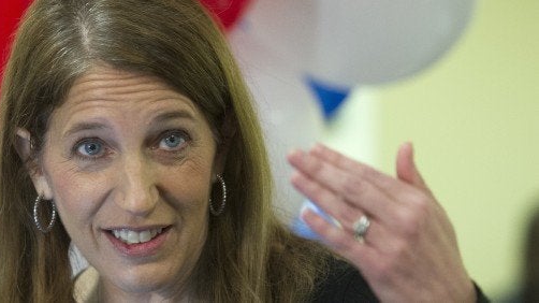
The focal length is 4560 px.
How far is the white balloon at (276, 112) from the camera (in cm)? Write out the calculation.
Edges: (237, 28), (290, 220)
Physical size ≈ 16.3 cm
Size in the image = √((290 − 237)² + (220 − 28)²) = 199 px
Distance from the camera = focal length × physical size ÷ size in the image = 4560 × 16.3 ÷ 199 = 373.5 cm
